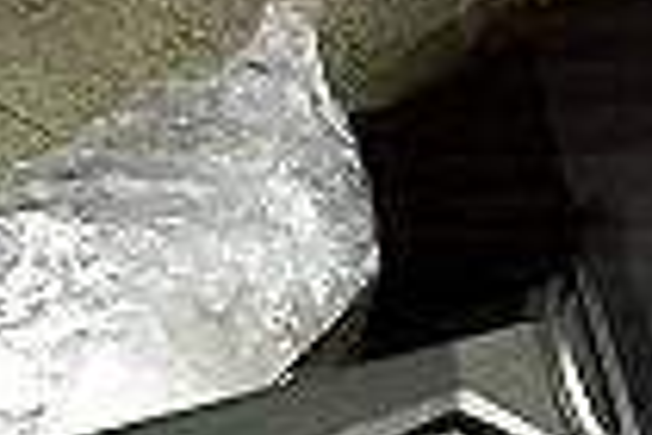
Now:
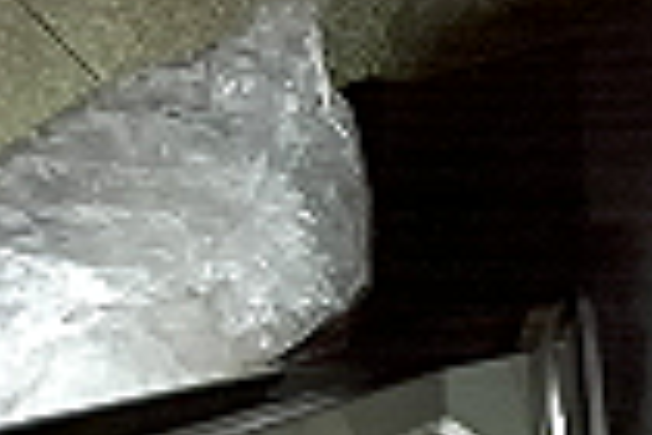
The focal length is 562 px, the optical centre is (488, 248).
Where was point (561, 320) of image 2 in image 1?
[561, 293]
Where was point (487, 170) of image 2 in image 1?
[463, 173]
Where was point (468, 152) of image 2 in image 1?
[442, 160]
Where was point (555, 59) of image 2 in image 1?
[508, 57]
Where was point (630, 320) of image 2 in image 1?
[627, 283]
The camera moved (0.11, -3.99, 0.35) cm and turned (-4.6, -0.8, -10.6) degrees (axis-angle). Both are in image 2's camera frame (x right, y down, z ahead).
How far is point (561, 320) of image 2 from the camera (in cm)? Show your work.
Match in image 1: (561, 293)
Lens distortion: small
Without the rotation = (561, 293) rotated by (4.6, 0.8, 10.6) degrees = (563, 261)
Disparity in y = 261 - 320 = -59 px
Pixels from centre = 261 - 248 = 13 px
Depth = (focal length * move down - pixels from centre * move ahead) / disparity = (562 * (-3.99) - 13 * 0.35) / (-59) = (-2242.38 - 4.55) / (-59) = -2246.93 / (-59) = 38.1 cm
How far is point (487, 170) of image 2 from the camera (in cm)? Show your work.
Match in image 1: (463, 173)
Lens distortion: small
Without the rotation = (463, 173) rotated by (4.6, 0.8, 10.6) degrees = (489, 124)
Disparity in y = 124 - 170 = -46 px
Pixels from centre = 124 - 248 = -124 px
Depth = (focal length * move down - pixels from centre * move ahead) / disparity = (562 * (-3.99) - (-124) * 0.35) / (-46) = (-2242.38 - (-43.4)) / (-46) = -2198.98 / (-46) = 47.8 cm
